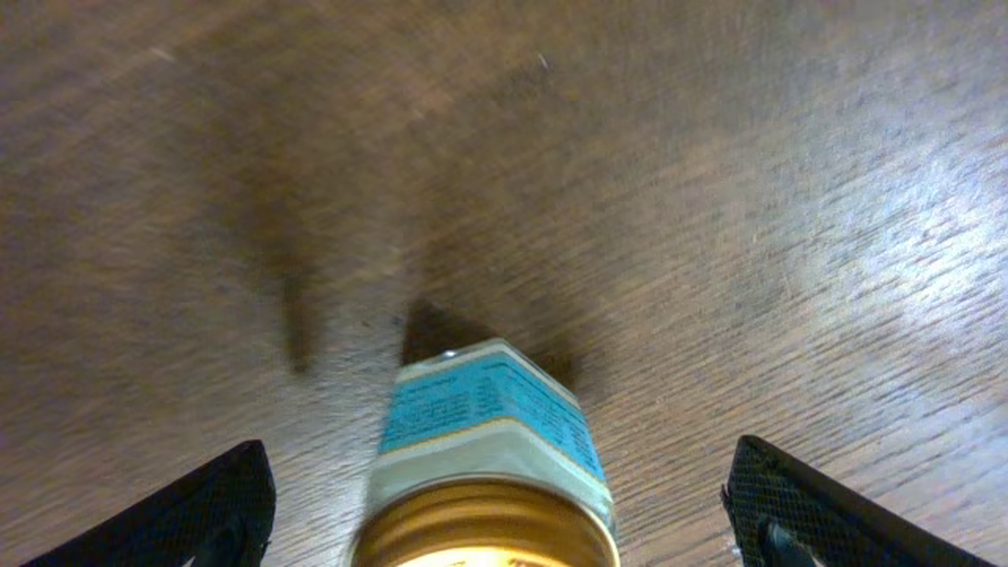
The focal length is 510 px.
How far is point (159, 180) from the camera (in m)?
0.100
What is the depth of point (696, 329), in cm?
11.6
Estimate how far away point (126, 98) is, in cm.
9.5
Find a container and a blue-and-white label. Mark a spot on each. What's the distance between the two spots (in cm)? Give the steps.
Container: pixel (489, 493), depth: about 7.1 cm
Blue-and-white label: pixel (484, 391), depth: about 9.4 cm
Difference in the image plane: about 1.0 cm
Depth difference = 9.4 - 7.1 = 2.3 cm
Distance = sqrt(difference in the image plane^2 + depth difference^2) = sqrt(1.0^2 + 2.3^2) = 2.5 cm
